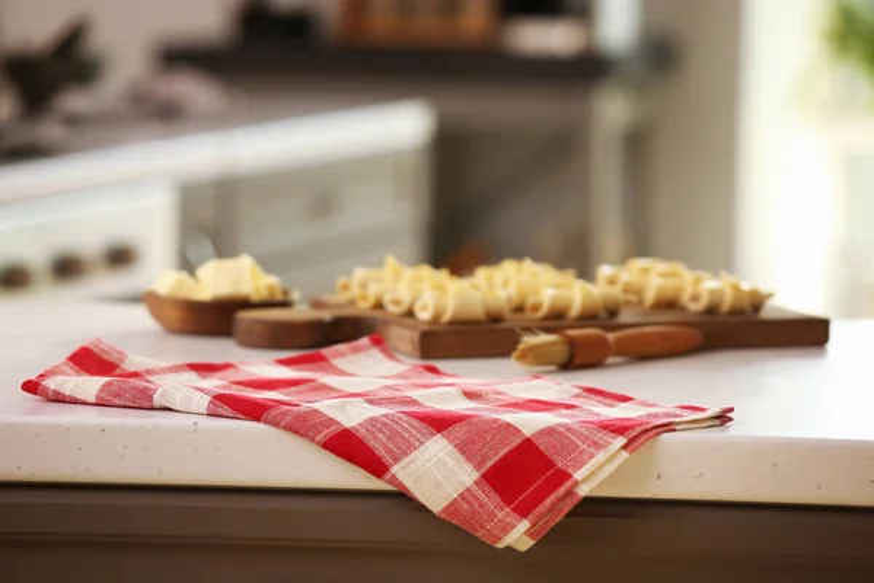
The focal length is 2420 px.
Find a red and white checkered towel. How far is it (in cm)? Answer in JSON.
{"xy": [407, 424], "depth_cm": 163.5}
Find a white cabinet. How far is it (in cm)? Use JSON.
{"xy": [329, 217], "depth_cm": 466.3}
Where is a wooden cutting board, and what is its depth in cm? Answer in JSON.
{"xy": [506, 333], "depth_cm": 194.3}
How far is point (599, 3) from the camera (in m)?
5.962
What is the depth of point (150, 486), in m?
1.671
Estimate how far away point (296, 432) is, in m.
1.635
